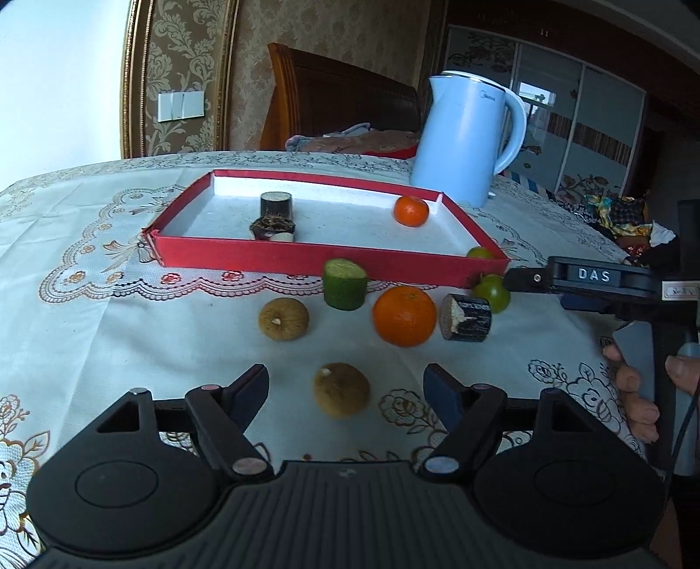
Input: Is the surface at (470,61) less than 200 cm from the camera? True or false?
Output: False.
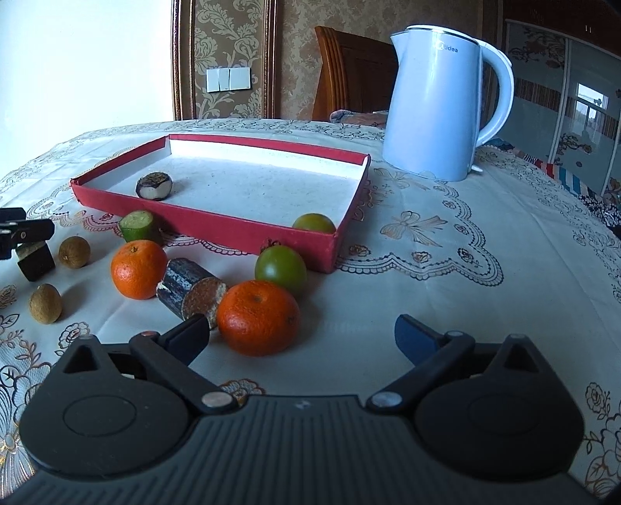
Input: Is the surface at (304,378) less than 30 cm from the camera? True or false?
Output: True.
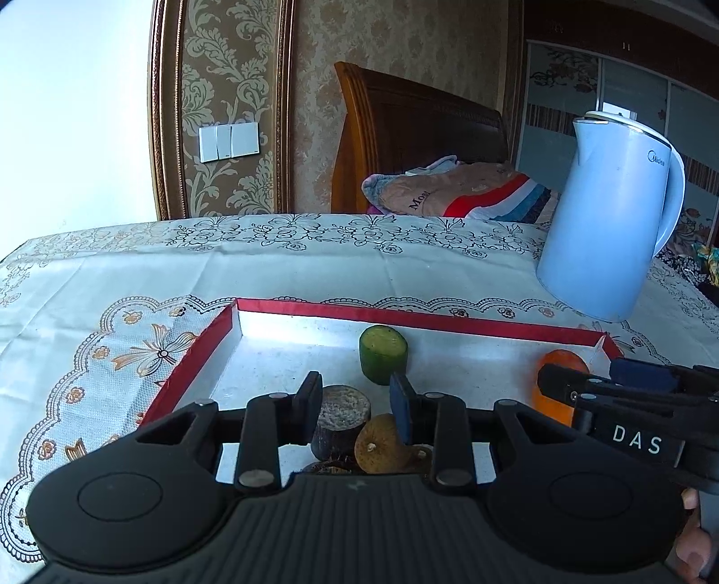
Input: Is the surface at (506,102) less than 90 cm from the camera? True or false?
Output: False.
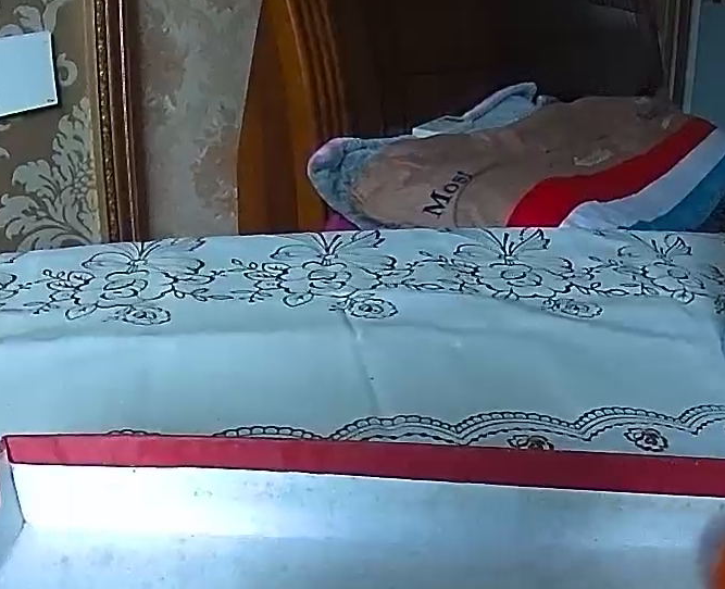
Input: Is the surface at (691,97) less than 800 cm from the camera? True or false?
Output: True.
